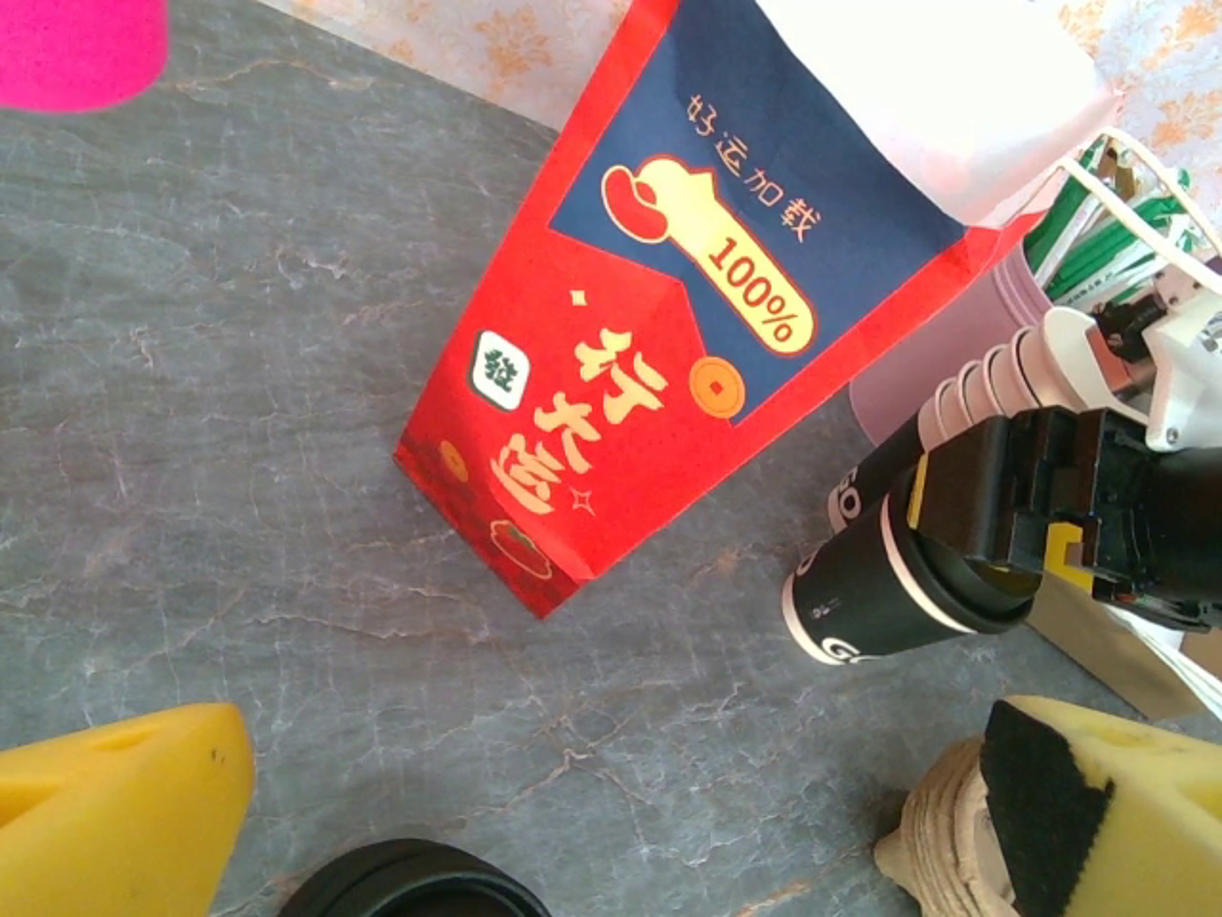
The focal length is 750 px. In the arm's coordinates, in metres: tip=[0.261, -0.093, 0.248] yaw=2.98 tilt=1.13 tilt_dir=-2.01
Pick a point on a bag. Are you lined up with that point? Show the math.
Bag: pixel (650, 325)
Going straight down, the gripper lands at: (303, 887)
Offset right in the picture ≈ 0.049 m
Offset up in the picture ≈ 0.147 m
Picture right, in the arm's axes = (cos(yaw), sin(yaw)) = (cos(2.98), sin(2.98)) = (-0.987, 0.161)
Picture up, in the arm's axes = (-sin(yaw), cos(yaw)) = (-0.161, -0.987)
Move = offset right × picture right + offset up × picture up = 0.049 × (-0.987, 0.161) + 0.147 × (-0.161, -0.987) = (-0.072, -0.137) m
Target = tip + move = (0.261, -0.093) + (-0.072, -0.137) = (0.189, -0.230) m
Distance to move = √((-0.072)² + (-0.137)²) = 0.155 m
Lined up (within 0.02 m)? 0.155 ≥ 0.02, so no
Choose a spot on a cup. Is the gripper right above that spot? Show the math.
Cup: pixel (894, 574)
Going straight down, the gripper lands at: (303, 887)
Offset right in the picture ≈ 0.229 m
Offset up in the picture ≈ 0.133 m
Picture right, in the arm's axes = (cos(yaw), sin(yaw)) = (cos(2.98), sin(2.98)) = (-0.987, 0.161)
Picture up, in the arm's axes = (-sin(yaw), cos(yaw)) = (-0.161, -0.987)
Move = offset right × picture right + offset up × picture up = 0.229 × (-0.987, 0.161) + 0.133 × (-0.161, -0.987) = (-0.247, -0.094) m
Target = tip + move = (0.261, -0.093) + (-0.247, -0.094) = (0.014, -0.187) m
Distance to move = √((-0.247)² + (-0.094)²) = 0.264 m
Lined up (within 0.02 m)? 0.264 ≥ 0.02, so no
